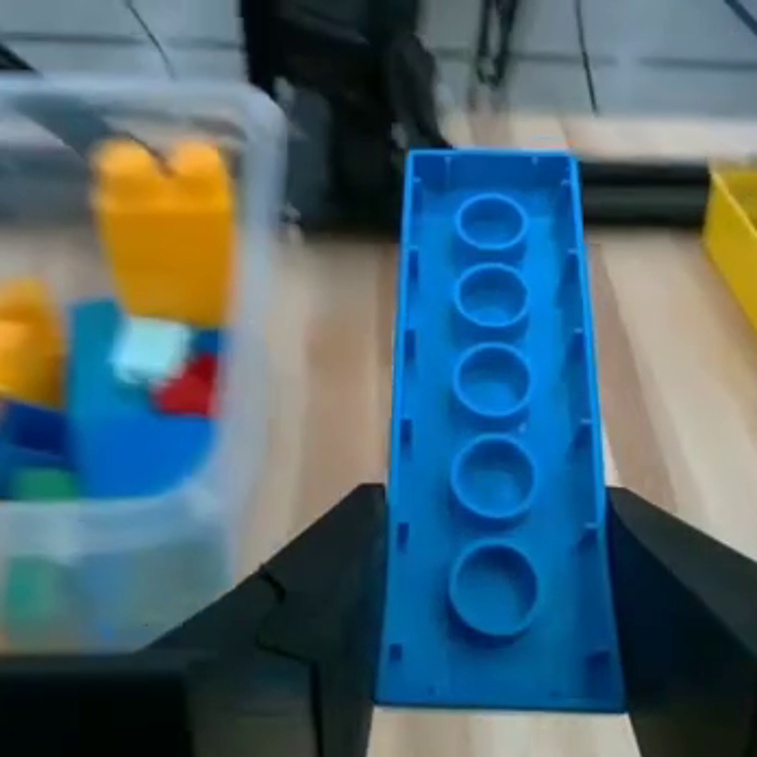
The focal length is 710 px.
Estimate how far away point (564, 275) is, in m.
0.12
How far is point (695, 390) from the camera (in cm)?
43.9
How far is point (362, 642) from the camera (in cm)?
7.9
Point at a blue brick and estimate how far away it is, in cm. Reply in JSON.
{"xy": [497, 618], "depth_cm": 9.3}
